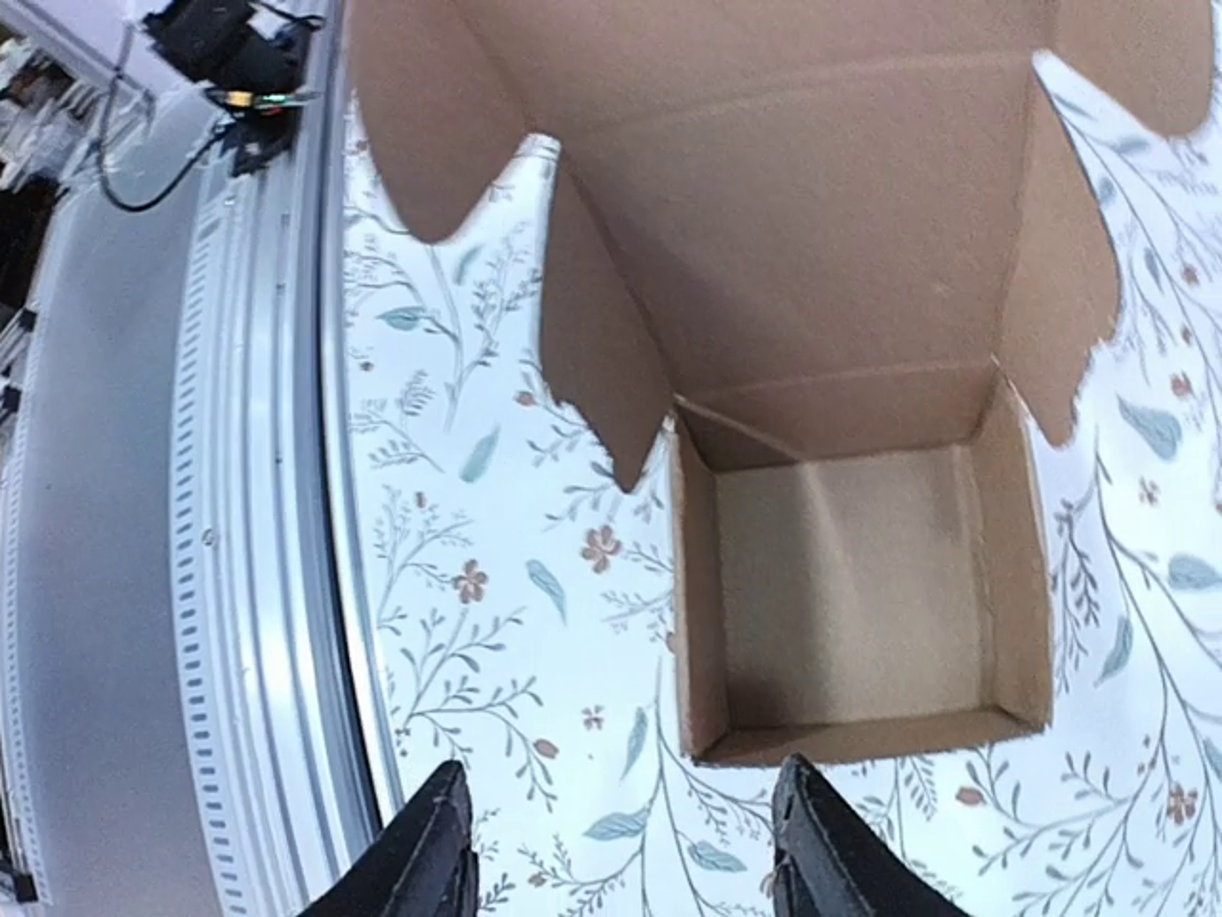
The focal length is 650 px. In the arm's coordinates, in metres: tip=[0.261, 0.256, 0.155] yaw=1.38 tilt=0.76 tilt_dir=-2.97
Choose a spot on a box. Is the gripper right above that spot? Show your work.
Box: pixel (829, 249)
Where the gripper would land: (746, 694)
Offset right in the image ≈ 0.041 m
Offset up in the image ≈ 0.109 m
Image right, in the arm's axes = (cos(yaw), sin(yaw)) = (cos(1.38), sin(1.38)) = (0.190, 0.982)
Image up, in the arm's axes = (-sin(yaw), cos(yaw)) = (-0.982, 0.190)
Move = offset right × image right + offset up × image up = 0.041 × (0.190, 0.982) + 0.109 × (-0.982, 0.190) = (-0.099, 0.061) m
New position = tip + move = (0.261, 0.256) + (-0.099, 0.061) = (0.162, 0.317) m
Distance to move = √((-0.099)² + 0.061²) = 0.116 m
Lined up (within 0.02 m)? 0.116 ≥ 0.02, so no
